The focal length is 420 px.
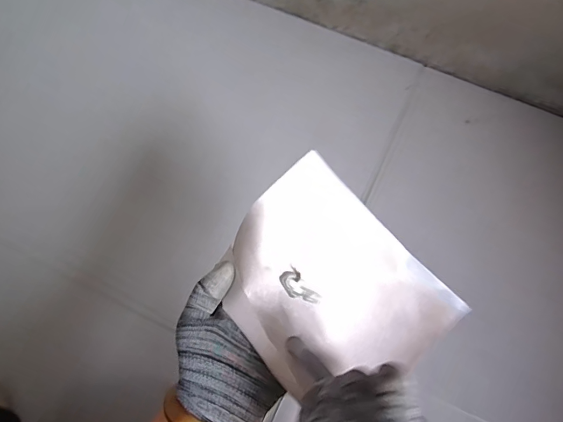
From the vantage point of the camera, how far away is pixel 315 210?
13.46 inches

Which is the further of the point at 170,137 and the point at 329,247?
the point at 170,137

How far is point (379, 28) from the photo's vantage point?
2.336ft

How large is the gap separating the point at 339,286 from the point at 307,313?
0.034m

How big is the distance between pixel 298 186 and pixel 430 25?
18.74 inches

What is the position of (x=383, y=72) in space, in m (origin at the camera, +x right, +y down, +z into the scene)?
(0.180, -0.244, 0.744)

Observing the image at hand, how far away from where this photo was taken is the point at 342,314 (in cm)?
33.5

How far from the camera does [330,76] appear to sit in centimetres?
77.4

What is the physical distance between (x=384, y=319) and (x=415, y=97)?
19.16 inches

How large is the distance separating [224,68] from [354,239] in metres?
0.538

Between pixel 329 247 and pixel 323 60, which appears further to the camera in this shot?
pixel 323 60

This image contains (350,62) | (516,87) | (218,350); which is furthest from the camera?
(350,62)

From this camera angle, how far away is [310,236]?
340 millimetres

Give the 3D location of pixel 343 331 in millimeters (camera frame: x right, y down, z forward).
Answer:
(49, 95, 332)

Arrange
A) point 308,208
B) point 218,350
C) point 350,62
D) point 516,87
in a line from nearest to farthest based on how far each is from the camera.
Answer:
point 218,350
point 308,208
point 516,87
point 350,62

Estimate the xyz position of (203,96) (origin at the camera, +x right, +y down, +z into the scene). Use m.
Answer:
(-0.140, -0.207, 0.758)

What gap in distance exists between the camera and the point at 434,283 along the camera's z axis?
33.6 centimetres

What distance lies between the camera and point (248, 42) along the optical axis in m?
0.793

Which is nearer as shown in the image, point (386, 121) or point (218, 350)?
point (218, 350)

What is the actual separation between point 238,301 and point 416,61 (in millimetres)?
589

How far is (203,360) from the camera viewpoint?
0.977 feet

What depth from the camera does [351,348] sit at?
1.081 ft

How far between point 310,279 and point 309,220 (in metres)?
0.047
